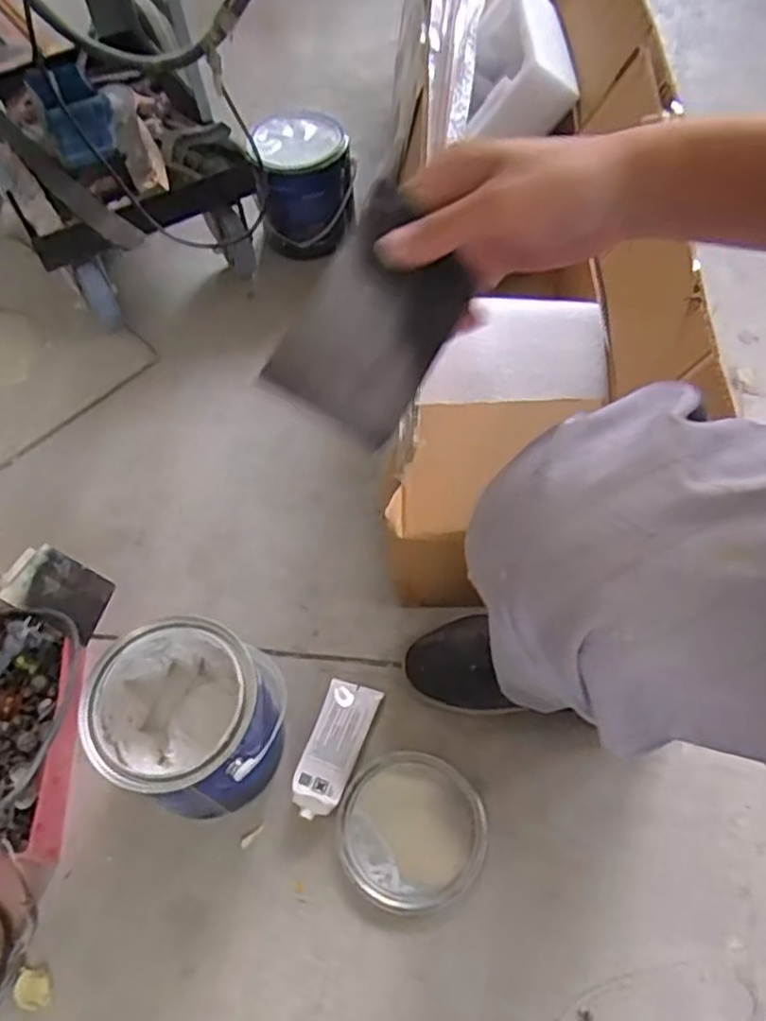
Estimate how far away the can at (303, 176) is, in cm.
111.8
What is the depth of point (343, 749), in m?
0.711
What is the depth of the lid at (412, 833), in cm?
68.6
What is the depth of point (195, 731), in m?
0.602
